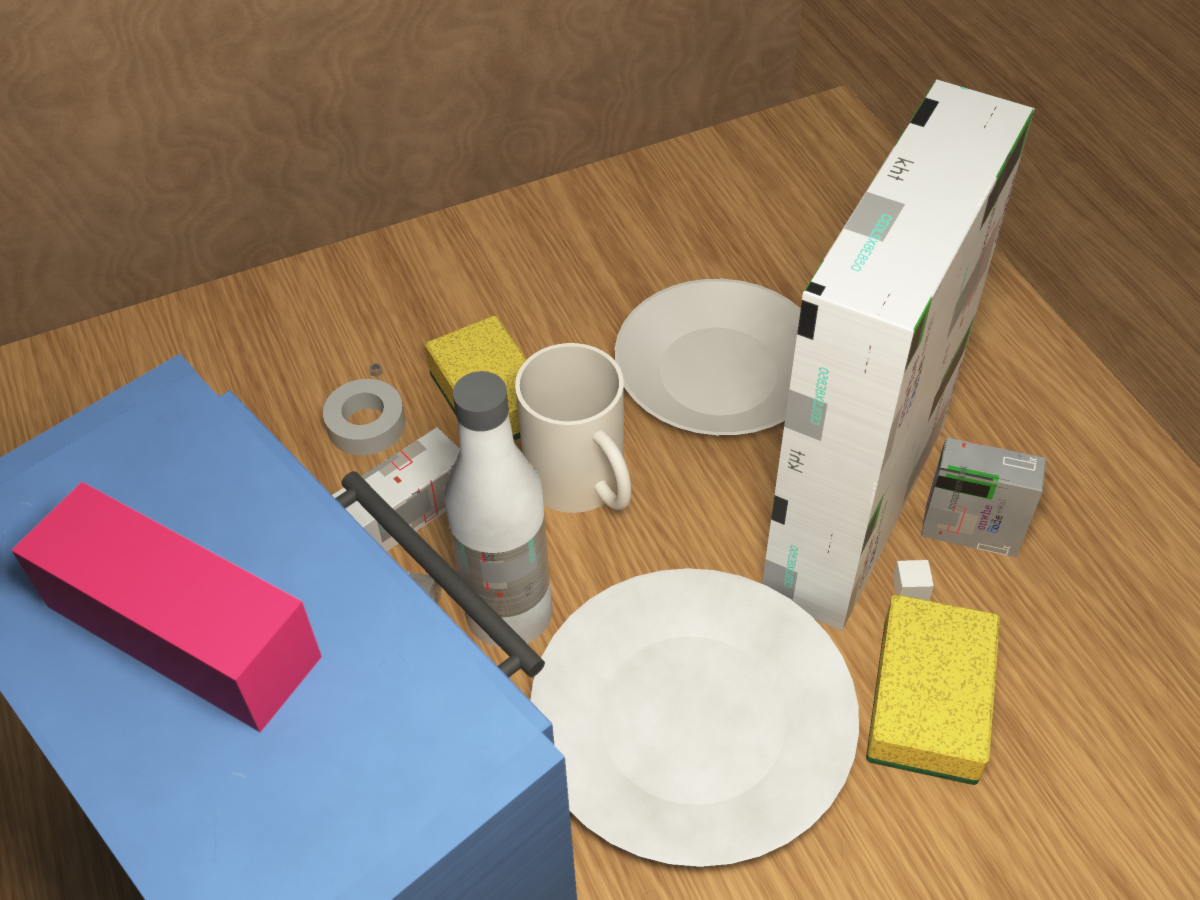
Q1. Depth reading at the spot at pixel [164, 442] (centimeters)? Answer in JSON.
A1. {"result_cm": 67.4}

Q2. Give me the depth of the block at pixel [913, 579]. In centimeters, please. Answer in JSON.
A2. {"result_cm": 92.2}

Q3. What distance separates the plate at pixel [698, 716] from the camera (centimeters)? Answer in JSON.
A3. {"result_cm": 88.0}

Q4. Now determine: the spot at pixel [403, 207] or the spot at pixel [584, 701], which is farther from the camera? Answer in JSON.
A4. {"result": "spot at pixel [403, 207]"}

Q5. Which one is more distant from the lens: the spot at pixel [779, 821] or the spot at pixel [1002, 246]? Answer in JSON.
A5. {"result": "spot at pixel [1002, 246]"}

